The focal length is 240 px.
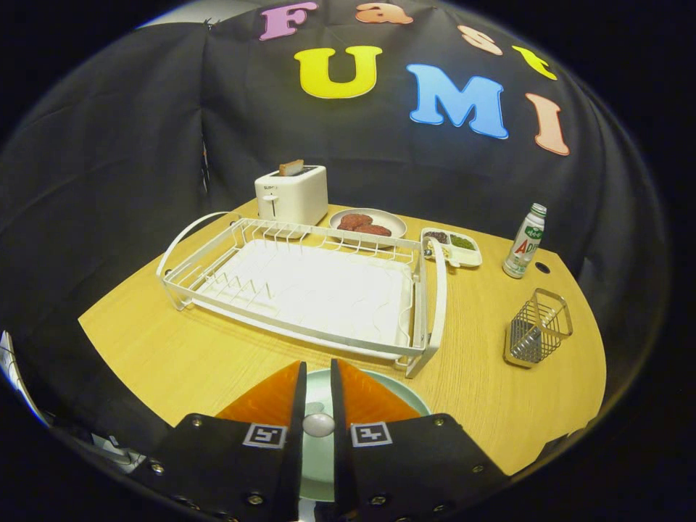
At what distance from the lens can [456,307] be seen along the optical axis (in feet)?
1.25

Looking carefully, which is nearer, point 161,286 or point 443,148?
point 161,286

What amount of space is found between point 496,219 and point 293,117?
86.7 centimetres

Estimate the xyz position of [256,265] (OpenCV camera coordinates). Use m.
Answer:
(-0.189, 0.010, 0.465)

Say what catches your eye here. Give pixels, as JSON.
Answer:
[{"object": "silvery spoon", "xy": [318, 424]}]

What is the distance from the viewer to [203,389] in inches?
8.58

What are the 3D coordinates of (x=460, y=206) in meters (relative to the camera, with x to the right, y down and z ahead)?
(0.411, -0.226, 0.779)

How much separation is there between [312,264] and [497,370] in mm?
401

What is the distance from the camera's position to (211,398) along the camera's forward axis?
0.685ft

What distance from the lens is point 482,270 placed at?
492 mm

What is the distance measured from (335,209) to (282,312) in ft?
1.62

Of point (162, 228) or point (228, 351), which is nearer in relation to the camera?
point (228, 351)

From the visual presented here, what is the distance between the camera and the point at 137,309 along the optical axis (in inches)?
13.45

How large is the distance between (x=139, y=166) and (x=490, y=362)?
116.0cm

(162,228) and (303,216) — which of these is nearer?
(303,216)

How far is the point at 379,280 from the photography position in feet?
1.43

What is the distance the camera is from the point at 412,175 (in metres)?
0.77

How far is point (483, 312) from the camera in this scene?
1.202 feet
